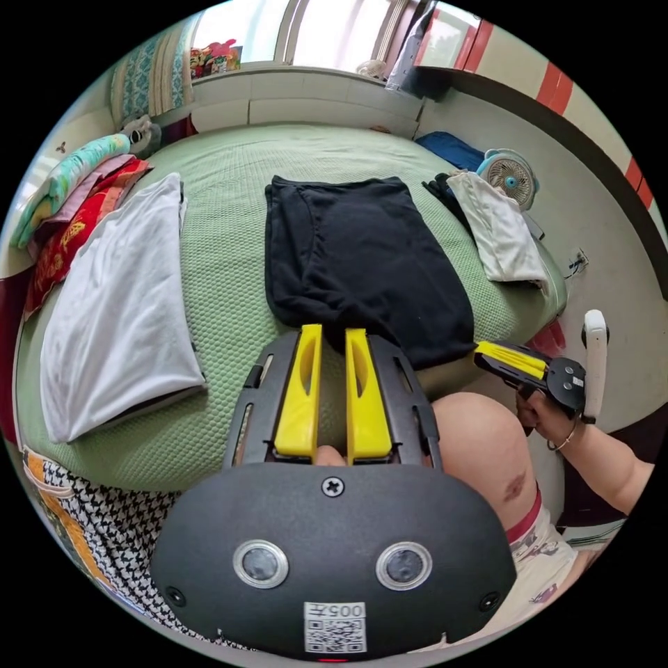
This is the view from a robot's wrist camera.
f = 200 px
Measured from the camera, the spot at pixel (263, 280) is 28 centimeters away.
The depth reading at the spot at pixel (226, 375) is 22 centimeters.
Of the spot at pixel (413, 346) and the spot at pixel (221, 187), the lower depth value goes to the spot at pixel (413, 346).
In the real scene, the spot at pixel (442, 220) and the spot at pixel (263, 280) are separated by 48 centimeters, point to point.
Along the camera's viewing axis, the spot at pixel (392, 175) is 51 centimeters out.
